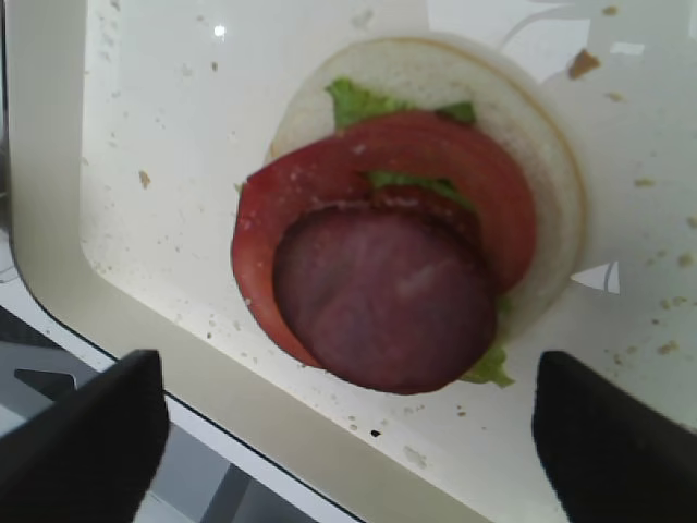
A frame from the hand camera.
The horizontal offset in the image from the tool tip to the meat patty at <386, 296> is 0.9 cm right.
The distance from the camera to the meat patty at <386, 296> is 13.5 cm.
